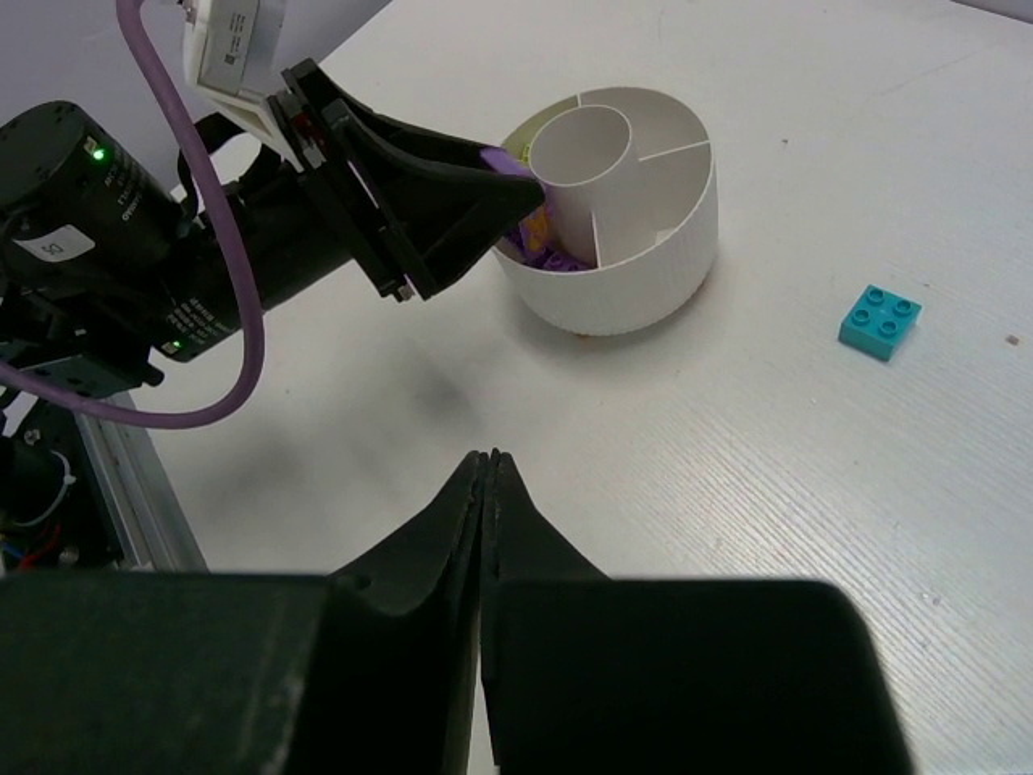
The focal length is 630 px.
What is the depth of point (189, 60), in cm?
23.5
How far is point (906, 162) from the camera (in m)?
0.425
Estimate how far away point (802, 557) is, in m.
0.344
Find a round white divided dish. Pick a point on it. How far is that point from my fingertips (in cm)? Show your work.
Where the fingertips would meet: at (490, 467), depth ≈ 14.9 cm
Round white divided dish: at (622, 157), depth ≈ 35.0 cm
Forward = object depth - fingertip depth = 35.0 - 14.9 = 20.1 cm
Right of the fingertips ≈ 6.5 cm
Down from the fingertips ≈ -15.0 cm
Straight-line distance = √(forward² + right² + down²) = √(20.1² + 6.5² + (-15.0)²) = 25.9 cm
